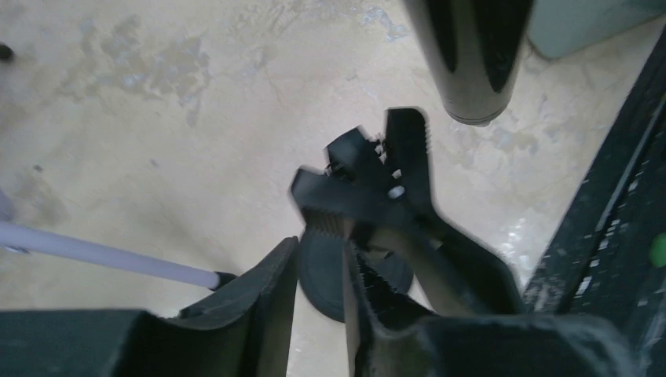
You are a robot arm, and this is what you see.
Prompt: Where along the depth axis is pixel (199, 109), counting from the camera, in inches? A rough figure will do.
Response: 14 inches.

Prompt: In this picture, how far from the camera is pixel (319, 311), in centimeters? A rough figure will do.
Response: 31 centimeters.

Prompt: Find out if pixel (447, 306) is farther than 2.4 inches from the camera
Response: Yep.

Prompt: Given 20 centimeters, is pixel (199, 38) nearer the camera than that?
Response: Nope.

